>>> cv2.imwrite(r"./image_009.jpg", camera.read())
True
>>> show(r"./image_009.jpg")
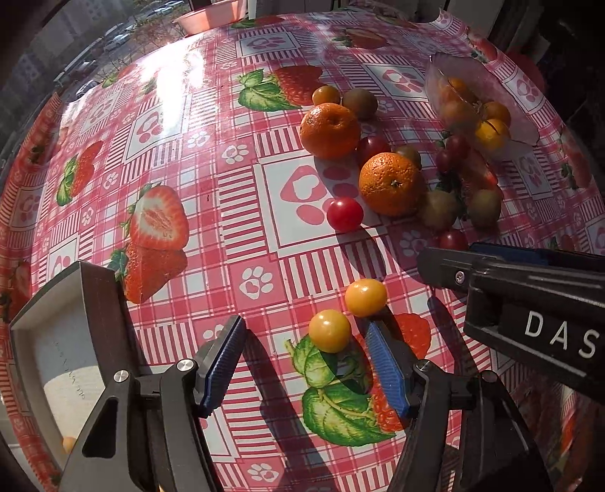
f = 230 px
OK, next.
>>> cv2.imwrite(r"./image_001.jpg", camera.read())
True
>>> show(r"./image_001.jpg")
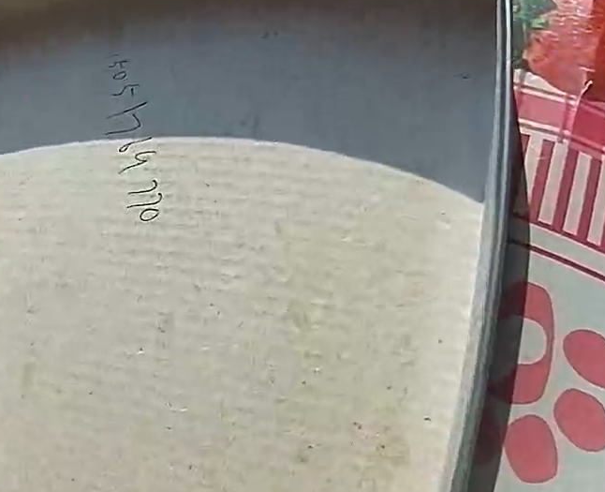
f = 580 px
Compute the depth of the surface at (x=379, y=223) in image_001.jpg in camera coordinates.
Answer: Roughly 137 millimetres from the viewpoint.
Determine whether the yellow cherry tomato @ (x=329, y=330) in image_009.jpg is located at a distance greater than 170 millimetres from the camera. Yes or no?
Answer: no
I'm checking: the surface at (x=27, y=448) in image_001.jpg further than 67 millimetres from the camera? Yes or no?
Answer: yes
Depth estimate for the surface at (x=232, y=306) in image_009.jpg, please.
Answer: Roughly 126 millimetres from the viewpoint.
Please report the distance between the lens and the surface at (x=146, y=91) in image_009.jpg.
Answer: Maybe 183 millimetres.
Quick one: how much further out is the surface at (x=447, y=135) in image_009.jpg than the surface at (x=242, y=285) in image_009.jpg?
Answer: About 29 millimetres further away.
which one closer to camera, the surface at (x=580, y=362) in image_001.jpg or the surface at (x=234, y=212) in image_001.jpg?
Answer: the surface at (x=580, y=362) in image_001.jpg
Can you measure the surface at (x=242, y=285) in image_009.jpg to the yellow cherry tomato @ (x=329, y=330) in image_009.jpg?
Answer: 55 millimetres
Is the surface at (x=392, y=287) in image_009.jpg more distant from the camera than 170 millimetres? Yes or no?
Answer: no
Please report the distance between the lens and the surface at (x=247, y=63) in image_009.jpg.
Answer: It's roughly 184 millimetres from the lens.
